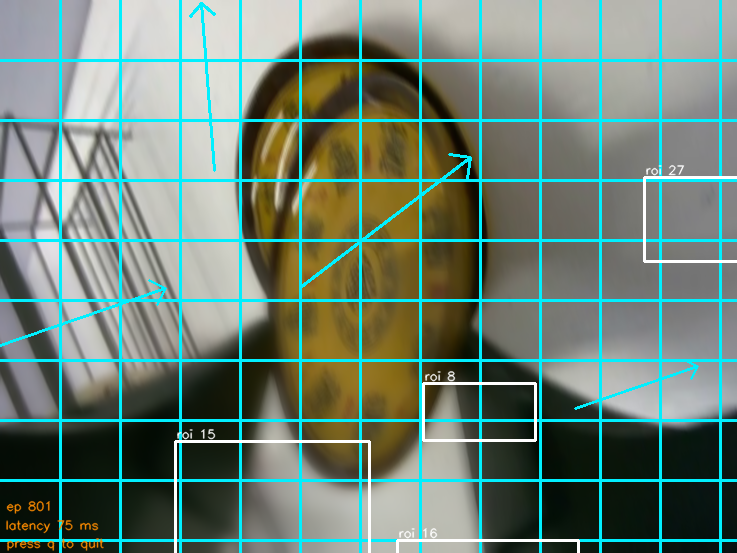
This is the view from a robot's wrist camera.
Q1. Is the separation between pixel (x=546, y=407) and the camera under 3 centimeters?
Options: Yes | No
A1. No

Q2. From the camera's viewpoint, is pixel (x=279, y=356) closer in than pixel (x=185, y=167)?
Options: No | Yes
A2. Yes

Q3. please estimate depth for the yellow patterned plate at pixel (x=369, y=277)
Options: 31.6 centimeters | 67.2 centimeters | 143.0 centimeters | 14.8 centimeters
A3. 14.8 centimeters

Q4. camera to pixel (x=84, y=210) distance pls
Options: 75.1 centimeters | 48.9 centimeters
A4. 48.9 centimeters

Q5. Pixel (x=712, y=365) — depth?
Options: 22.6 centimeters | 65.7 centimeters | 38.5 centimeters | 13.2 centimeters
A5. 13.2 centimeters

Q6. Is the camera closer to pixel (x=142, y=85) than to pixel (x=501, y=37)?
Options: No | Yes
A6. No

